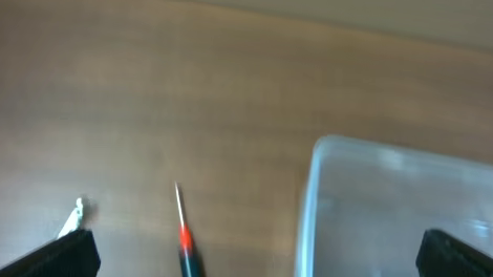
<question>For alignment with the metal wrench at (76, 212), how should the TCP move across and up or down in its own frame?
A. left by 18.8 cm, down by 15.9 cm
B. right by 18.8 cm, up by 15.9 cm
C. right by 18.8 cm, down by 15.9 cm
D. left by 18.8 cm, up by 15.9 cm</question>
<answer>A.</answer>
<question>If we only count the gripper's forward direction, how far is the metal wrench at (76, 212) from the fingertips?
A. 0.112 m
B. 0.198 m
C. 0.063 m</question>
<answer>B.</answer>
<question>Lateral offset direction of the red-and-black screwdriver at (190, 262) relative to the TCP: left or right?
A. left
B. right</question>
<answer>A.</answer>
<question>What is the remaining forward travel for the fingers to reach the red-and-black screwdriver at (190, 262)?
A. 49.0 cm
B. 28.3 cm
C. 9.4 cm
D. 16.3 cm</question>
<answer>D.</answer>
